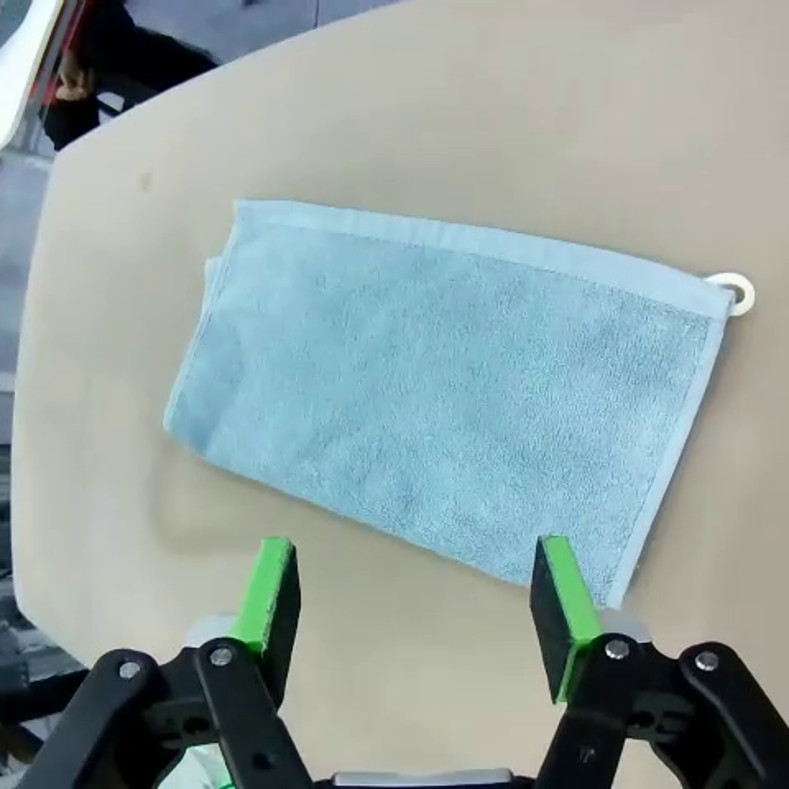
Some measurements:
Can you tell how far the towel at (446, 393) is from the camera? Report lengths in cm. -> 33.4 cm
Is the towel at (446, 393) more than 39 cm in width? True or false? -> false
